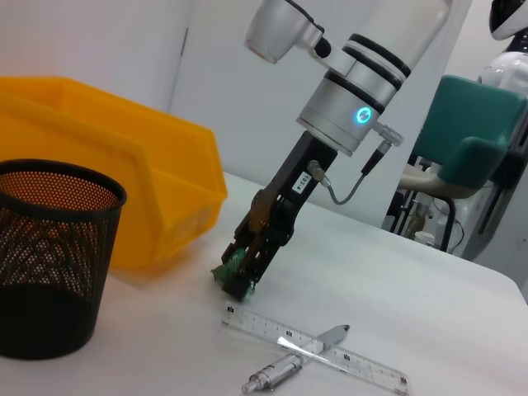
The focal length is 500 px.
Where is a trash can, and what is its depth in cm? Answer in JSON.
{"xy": [55, 214], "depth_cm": 28.0}
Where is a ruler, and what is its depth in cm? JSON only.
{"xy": [352, 365], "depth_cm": 40.9}
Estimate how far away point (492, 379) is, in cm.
45.5
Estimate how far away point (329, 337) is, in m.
0.43
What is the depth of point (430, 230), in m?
2.34
